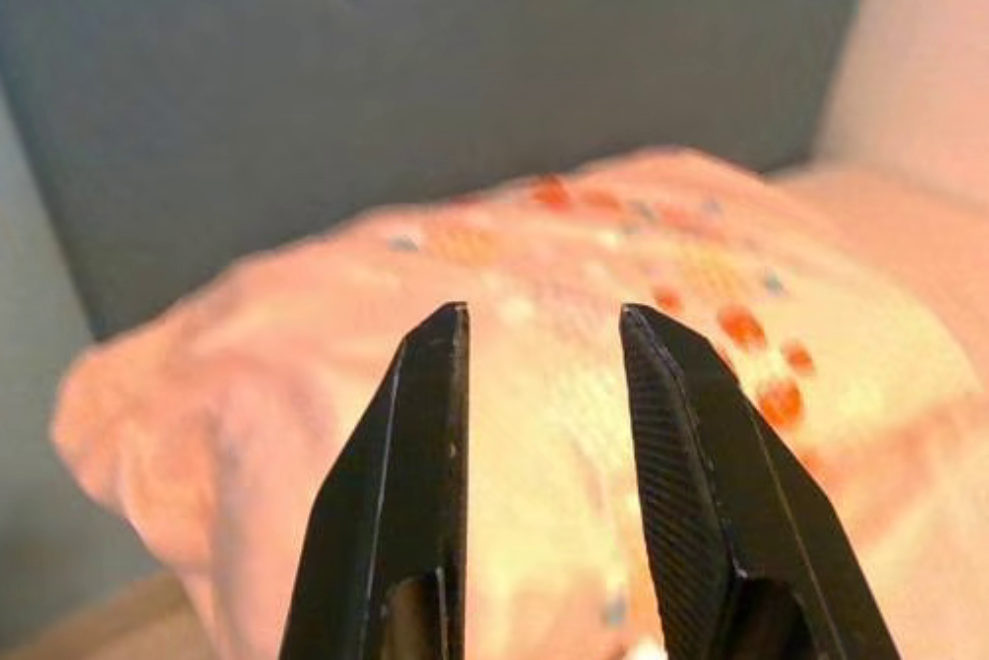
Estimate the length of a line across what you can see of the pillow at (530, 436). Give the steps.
True span ≈ 34.2 cm
Edge pixels: (396, 209), (647, 634)
Span in pixels = √((647 - 396)² + (634 - 209)²) = 494 px
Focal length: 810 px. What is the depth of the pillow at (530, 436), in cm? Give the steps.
Depth = focal length · true span / span in pixels = 810 · 34.2 / 494 = 56.1 cm
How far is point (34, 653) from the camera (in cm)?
85.7
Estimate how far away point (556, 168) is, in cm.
77.7
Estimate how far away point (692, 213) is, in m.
0.68
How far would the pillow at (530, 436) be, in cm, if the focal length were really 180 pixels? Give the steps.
Depth = focal length · true span / span in pixels = 180 · 34.2 / 494 = 12.5 cm
